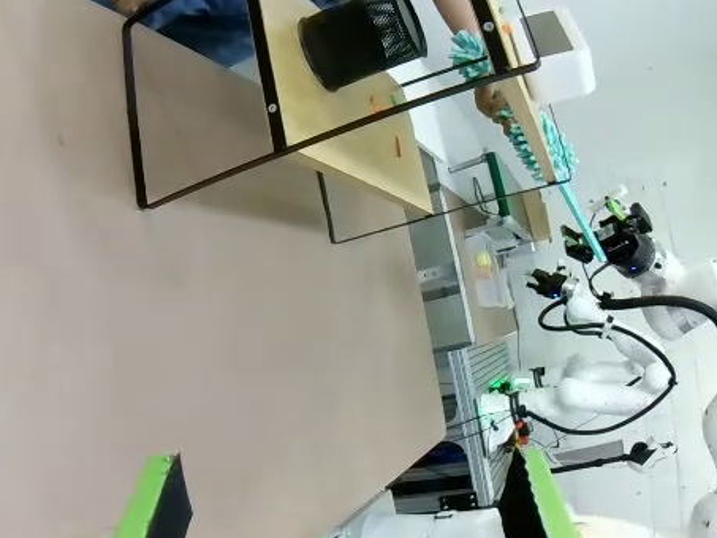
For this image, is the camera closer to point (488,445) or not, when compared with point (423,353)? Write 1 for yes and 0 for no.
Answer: 0
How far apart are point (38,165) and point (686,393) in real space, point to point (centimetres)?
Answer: 394.0 cm.
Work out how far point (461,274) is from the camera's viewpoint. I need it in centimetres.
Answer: 205.6 cm.
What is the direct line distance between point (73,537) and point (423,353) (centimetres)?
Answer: 86.0 cm.
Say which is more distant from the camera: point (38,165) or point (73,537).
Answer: Point (38,165).
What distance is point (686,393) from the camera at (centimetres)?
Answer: 335.0 cm.
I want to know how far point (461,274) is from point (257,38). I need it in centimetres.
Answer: 168.6 cm.
